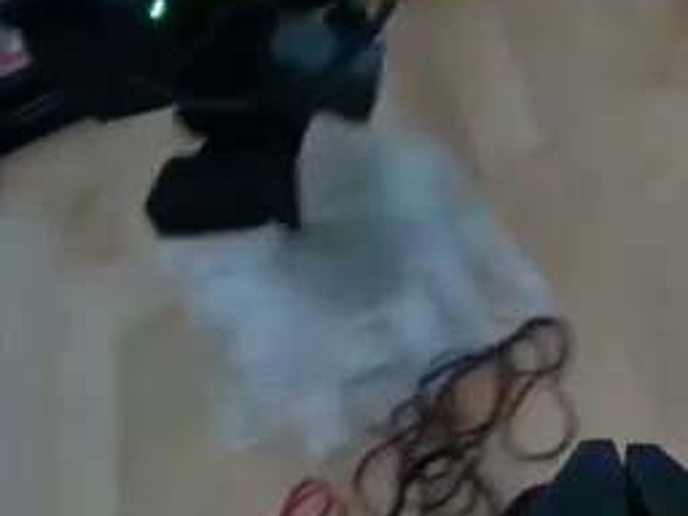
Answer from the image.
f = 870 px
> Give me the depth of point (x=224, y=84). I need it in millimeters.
about 447 mm
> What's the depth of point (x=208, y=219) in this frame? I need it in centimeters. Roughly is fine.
about 45 cm
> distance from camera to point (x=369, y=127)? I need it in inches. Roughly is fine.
about 23 in
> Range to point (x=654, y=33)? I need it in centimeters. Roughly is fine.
about 53 cm
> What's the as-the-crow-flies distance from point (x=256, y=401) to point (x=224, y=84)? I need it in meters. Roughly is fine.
about 0.18 m
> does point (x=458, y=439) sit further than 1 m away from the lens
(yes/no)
no
